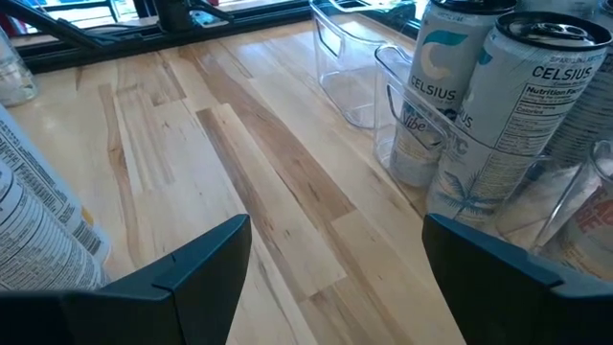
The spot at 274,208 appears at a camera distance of 282 millimeters.
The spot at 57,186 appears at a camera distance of 192 millimeters.
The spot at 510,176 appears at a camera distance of 213 millimeters.
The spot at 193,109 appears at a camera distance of 399 millimeters.
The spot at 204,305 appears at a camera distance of 70 millimeters.
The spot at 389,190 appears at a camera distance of 300 millimeters.
